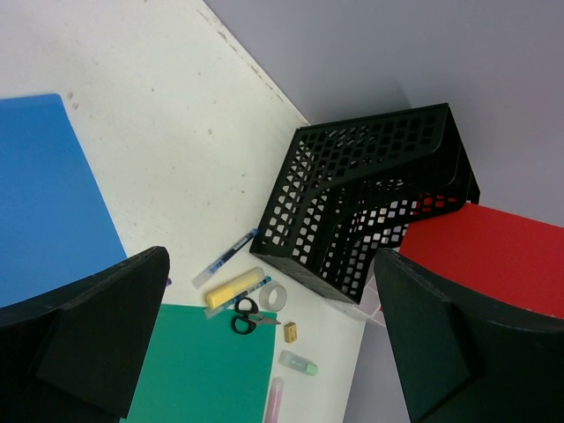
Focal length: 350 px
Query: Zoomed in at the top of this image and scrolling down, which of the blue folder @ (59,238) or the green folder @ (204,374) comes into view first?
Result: the blue folder
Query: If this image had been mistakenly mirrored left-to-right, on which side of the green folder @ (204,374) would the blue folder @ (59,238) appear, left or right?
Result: right
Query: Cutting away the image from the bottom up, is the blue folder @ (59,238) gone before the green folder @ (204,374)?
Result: no
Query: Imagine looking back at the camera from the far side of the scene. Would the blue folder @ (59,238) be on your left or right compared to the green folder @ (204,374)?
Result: right
